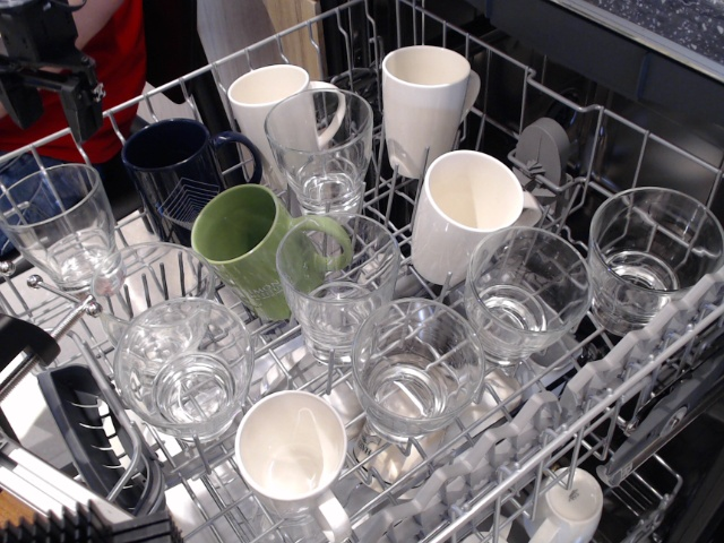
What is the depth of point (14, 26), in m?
0.493
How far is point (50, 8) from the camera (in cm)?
50.3
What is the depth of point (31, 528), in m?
0.217
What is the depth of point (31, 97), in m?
0.568
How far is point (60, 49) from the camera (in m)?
0.525
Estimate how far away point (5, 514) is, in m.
0.270
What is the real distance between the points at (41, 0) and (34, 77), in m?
0.067
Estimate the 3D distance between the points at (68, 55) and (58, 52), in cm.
0.9
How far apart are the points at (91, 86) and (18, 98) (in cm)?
8.1
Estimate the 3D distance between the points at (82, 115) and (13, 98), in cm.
6.8
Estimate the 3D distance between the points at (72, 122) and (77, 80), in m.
0.037
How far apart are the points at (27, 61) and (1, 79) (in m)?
0.041
